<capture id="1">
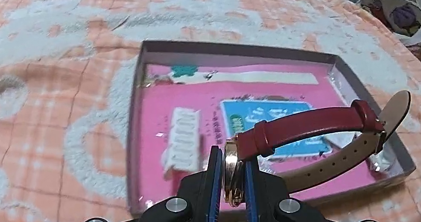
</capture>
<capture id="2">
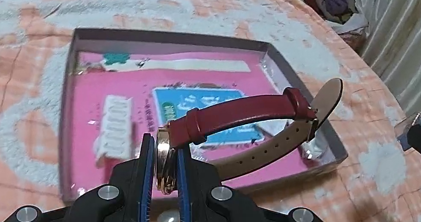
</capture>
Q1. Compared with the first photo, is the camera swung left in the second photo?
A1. No.

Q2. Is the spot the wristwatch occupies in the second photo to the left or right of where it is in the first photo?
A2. Left.

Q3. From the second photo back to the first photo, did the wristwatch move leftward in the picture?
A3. No.

